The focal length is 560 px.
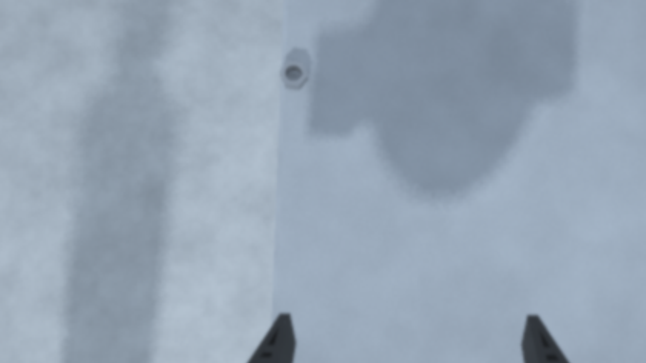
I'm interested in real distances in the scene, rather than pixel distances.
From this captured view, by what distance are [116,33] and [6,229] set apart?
327 millimetres

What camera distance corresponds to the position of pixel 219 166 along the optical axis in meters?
0.859

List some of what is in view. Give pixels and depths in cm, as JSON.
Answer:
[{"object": "nut", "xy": [289, 68], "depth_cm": 22.8}]

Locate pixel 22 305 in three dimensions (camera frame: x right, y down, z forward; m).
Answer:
(-0.406, 0.171, 0.816)

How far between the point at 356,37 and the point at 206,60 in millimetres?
702

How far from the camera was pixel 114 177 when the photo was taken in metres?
0.857

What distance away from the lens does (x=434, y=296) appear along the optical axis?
0.209m

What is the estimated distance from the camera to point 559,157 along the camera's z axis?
0.221 meters

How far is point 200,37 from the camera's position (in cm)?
90.9

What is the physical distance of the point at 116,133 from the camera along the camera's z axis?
873 mm

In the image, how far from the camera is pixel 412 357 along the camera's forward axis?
20.4cm

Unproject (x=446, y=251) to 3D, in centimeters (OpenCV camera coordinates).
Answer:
(4.8, 2.7, 21.3)

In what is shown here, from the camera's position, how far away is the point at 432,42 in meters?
0.234
